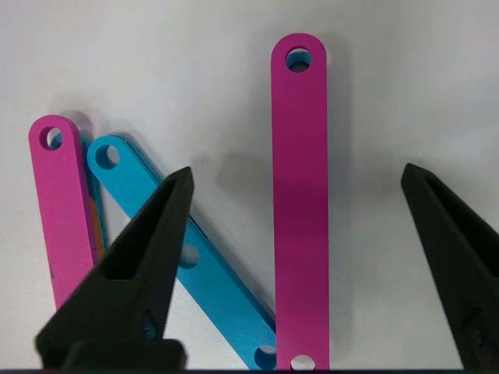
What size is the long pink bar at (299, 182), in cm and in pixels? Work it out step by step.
Real size ~ 11.5 cm
Edges: (298, 33), (302, 354)
Size in the image = sqrt((302 - 298)**2 + (354 - 33)**2) = 321 px
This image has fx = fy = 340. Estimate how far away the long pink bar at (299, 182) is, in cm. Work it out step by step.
Depth = focal length * real size / size in the image = 340 * 11.5 / 321 = 12.2 cm
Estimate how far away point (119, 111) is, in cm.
13.9
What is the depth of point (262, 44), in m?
0.132
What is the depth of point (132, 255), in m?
0.093
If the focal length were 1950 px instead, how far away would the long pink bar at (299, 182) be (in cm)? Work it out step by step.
Depth = focal length * real size / size in the image = 1950 * 11.5 / 321 = 69.9 cm
